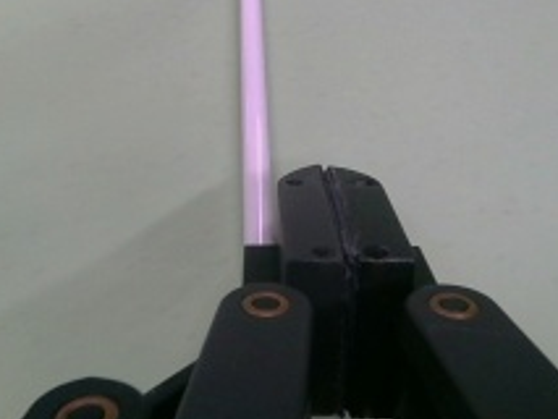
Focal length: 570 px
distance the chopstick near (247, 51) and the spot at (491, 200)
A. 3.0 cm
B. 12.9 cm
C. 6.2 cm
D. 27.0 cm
C

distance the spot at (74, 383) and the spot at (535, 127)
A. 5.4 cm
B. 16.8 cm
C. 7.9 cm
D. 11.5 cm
D

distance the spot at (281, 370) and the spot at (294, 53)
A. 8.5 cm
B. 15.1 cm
A

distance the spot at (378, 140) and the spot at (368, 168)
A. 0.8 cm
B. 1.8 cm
A

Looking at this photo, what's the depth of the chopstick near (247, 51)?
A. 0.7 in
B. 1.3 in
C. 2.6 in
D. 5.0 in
D

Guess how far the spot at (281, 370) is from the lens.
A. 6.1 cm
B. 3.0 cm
A

